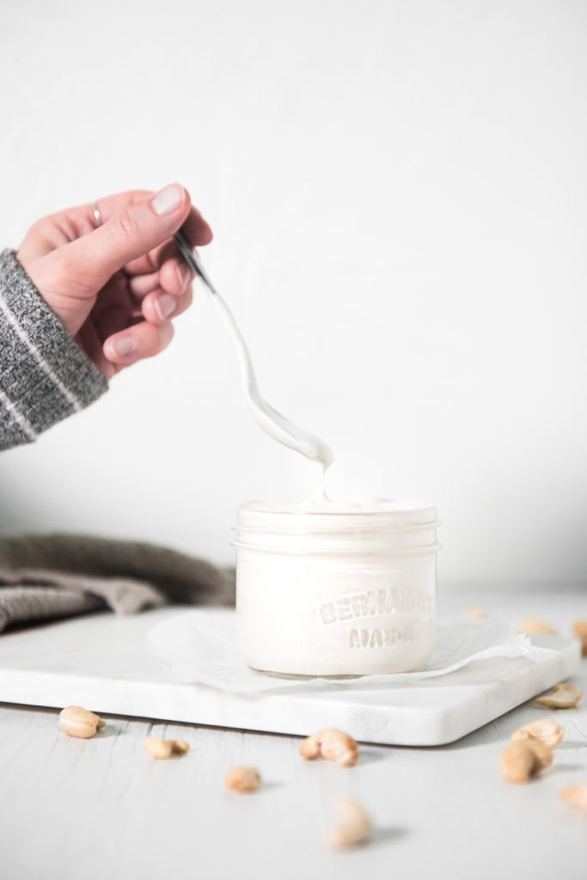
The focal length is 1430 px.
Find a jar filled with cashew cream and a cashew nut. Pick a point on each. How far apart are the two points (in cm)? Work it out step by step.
Jar filled with cashew cream: pixel (335, 586), depth ≈ 59.6 cm
Cashew nut: pixel (331, 747), depth ≈ 55.1 cm
Difference in the image plane ≈ 5.8 cm
Depth difference = 59.6 - 55.1 = 4.5 cm
Straight-line distance = √(difference in the image plane² + depth difference²) = √(5.8² + 4.5²) = 7.3 cm
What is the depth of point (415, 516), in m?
0.613
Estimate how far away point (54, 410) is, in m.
0.758
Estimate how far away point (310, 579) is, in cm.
59.8
